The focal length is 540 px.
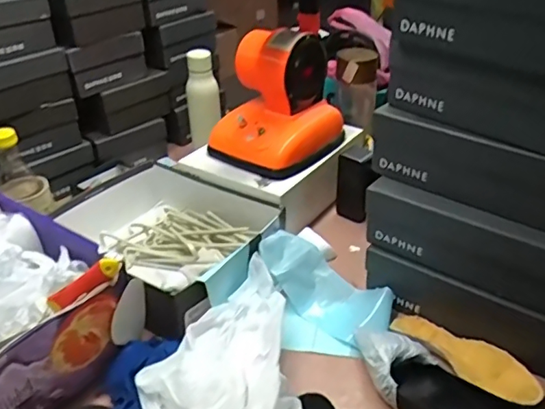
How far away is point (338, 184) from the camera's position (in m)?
0.96

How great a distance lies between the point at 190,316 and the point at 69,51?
1.807 feet

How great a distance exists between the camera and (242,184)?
887 mm

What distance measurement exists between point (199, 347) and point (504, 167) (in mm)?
423

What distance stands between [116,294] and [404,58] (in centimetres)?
45.8

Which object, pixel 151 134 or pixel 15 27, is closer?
pixel 15 27

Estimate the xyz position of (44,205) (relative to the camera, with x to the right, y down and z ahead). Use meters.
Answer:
(-0.398, 0.002, 0.972)

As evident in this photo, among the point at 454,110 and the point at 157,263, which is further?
the point at 157,263

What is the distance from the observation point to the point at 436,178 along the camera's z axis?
0.70 meters

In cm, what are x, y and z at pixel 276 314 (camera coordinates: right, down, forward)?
(0.6, 14.5, 71.3)

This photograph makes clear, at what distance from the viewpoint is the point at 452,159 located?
671mm

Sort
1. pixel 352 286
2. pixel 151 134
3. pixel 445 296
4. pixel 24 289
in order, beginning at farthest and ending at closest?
pixel 151 134, pixel 352 286, pixel 445 296, pixel 24 289

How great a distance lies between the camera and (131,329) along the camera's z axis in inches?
28.71

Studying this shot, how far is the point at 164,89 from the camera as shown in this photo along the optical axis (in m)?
1.17

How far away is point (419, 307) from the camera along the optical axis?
0.76m

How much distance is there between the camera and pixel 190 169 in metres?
0.94

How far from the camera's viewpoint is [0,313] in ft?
1.98

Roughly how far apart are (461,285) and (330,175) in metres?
0.34

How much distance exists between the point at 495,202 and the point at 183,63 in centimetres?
71.1

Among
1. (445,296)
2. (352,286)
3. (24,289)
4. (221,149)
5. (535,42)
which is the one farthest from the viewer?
(221,149)

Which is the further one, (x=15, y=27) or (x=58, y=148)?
(x=58, y=148)

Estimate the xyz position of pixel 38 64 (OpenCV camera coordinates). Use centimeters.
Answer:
(-40.2, -24.1, 95.6)
